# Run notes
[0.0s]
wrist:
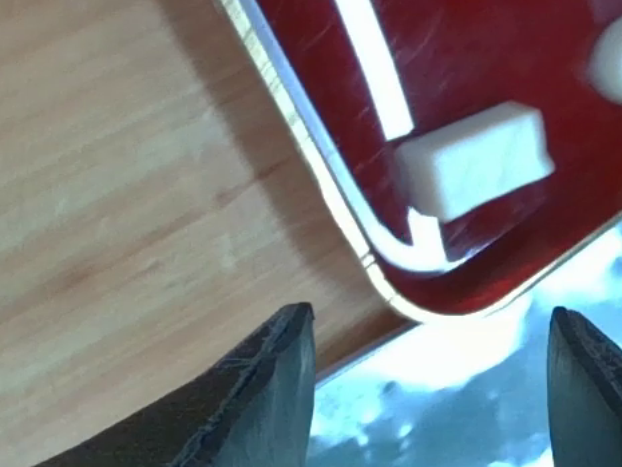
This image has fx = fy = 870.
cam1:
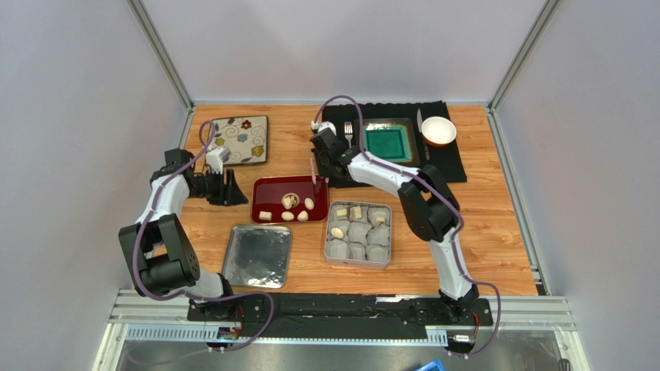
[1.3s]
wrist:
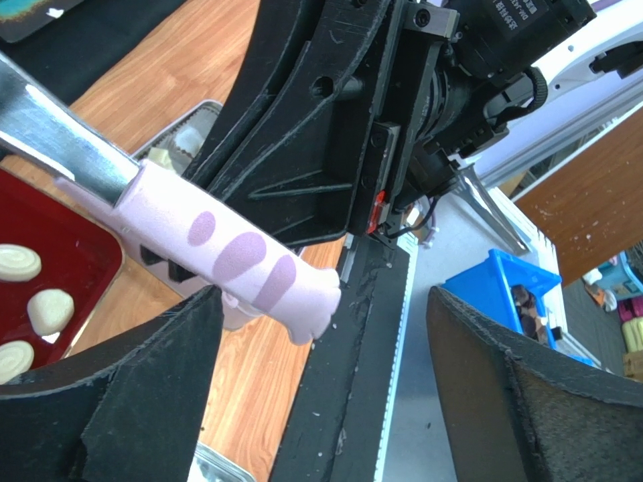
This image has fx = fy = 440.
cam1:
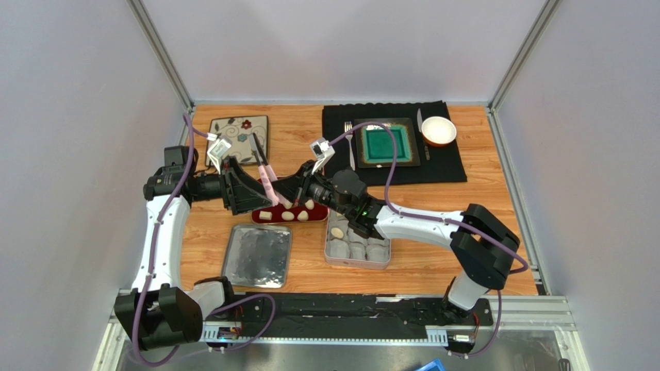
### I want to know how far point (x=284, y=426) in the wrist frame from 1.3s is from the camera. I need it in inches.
roughly 16.5 inches

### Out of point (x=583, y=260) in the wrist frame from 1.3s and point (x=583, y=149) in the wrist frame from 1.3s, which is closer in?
point (x=583, y=149) in the wrist frame from 1.3s

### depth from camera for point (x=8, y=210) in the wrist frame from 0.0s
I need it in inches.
roughly 7.8 inches

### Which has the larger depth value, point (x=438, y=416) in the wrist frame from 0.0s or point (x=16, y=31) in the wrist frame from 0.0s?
point (x=438, y=416) in the wrist frame from 0.0s

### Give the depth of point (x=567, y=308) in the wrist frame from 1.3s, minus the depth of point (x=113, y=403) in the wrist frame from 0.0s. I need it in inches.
111.9 inches

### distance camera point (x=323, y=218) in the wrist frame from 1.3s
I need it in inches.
roughly 7.5 inches

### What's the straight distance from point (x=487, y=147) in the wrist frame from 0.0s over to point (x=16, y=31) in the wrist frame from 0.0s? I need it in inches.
roughly 4.4 inches

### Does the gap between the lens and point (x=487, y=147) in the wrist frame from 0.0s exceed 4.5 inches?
yep

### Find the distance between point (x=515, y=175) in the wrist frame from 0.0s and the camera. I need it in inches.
roughly 8.8 inches

